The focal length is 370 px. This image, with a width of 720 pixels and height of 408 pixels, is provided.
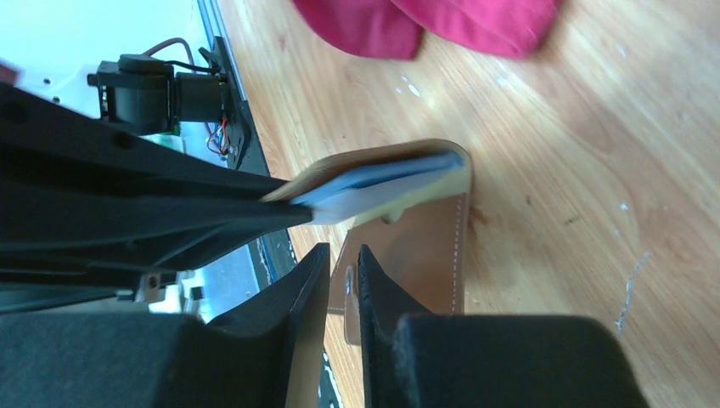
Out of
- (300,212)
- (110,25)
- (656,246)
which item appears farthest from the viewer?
(110,25)

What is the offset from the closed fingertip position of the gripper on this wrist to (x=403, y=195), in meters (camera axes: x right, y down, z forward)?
(0.028, -0.023, 0.022)

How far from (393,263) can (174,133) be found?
41.1 centimetres

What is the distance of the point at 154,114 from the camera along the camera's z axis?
1.406 ft

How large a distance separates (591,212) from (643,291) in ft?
0.096

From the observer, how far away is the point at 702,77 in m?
0.100

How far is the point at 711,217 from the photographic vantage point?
101 mm

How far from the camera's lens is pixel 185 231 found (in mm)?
157

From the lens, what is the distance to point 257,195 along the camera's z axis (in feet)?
0.546

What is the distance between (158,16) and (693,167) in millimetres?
810

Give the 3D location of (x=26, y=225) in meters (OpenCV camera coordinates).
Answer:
(-0.106, 0.008, 0.116)

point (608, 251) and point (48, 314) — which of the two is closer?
point (48, 314)

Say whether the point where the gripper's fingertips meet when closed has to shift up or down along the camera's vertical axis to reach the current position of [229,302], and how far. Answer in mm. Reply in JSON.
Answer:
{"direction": "down", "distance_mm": 142}

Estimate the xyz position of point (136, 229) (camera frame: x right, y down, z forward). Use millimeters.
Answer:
(-85, 11, 139)

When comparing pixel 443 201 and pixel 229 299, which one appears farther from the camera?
pixel 229 299

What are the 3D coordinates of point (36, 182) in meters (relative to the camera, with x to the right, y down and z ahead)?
(-0.113, -0.007, 0.127)

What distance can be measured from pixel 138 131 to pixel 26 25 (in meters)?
0.404

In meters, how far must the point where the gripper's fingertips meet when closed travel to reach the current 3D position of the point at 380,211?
0.052

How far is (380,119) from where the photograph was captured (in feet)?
0.738

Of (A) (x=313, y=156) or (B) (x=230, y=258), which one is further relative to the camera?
(B) (x=230, y=258)

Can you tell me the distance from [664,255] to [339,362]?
0.240m

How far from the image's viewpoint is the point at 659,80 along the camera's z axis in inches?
4.27

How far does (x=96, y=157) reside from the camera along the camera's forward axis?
13.6 cm

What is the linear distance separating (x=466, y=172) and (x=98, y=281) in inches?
7.00

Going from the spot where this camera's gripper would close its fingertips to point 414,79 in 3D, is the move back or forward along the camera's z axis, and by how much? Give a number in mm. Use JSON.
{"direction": "forward", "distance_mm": 48}

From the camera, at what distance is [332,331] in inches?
11.72

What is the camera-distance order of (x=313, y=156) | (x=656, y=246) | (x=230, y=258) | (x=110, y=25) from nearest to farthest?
1. (x=656, y=246)
2. (x=313, y=156)
3. (x=230, y=258)
4. (x=110, y=25)
